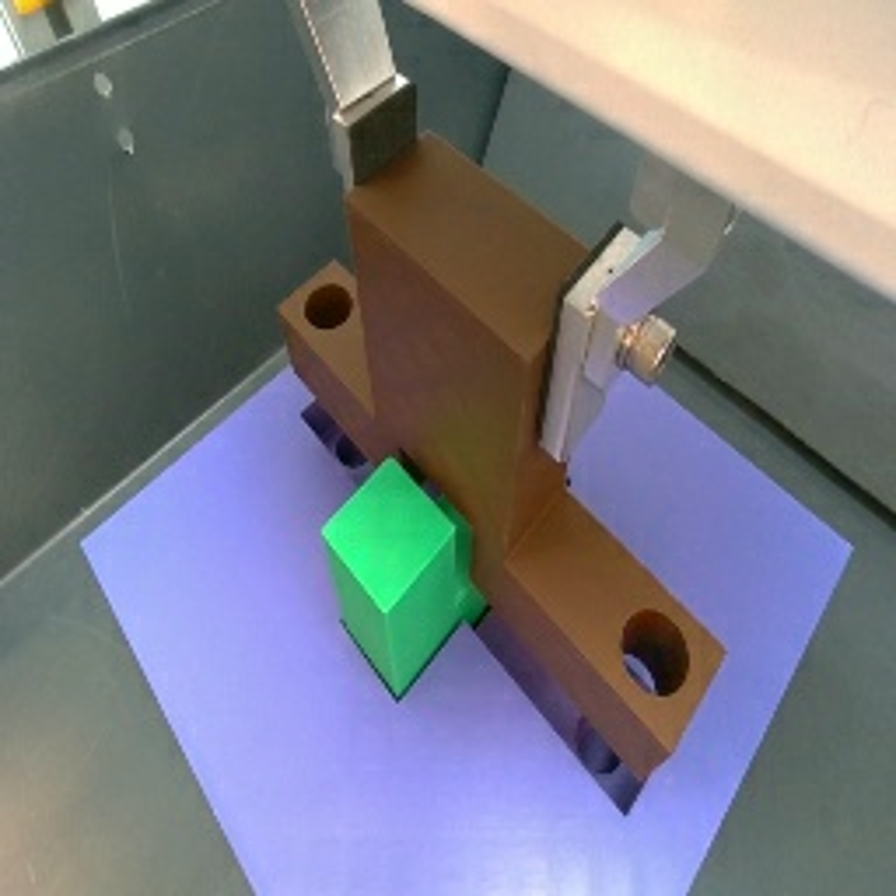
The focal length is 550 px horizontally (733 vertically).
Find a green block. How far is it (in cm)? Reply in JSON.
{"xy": [393, 554], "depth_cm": 16.4}
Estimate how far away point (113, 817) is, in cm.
22.7
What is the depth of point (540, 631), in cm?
16.5
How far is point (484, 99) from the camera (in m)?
0.399
